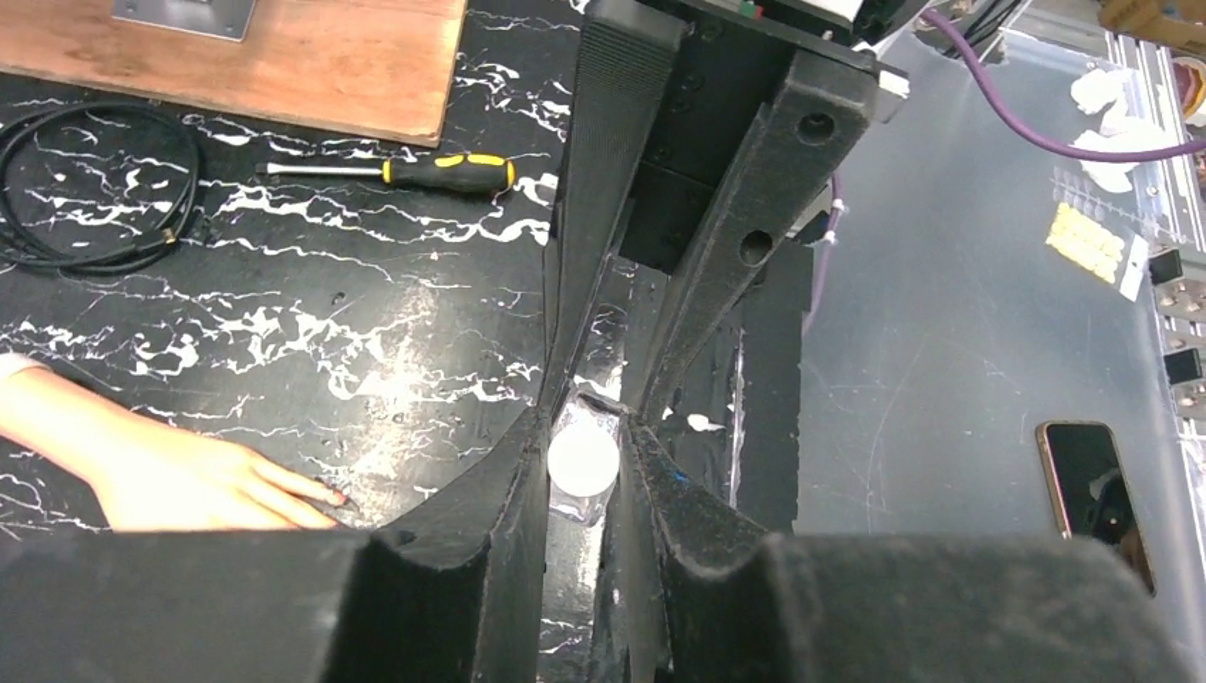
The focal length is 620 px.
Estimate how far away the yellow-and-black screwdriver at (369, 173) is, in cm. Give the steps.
Physical size ~ 20.1 cm
Edges: (262, 173), (515, 173)
Size in the image = 515 - 262 = 253 px
Distance from the camera = focal length * physical size / size in the image = 620 * 20.1 / 253 = 49.3 cm
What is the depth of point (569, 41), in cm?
58.5
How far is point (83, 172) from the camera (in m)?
0.46
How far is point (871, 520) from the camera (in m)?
0.49
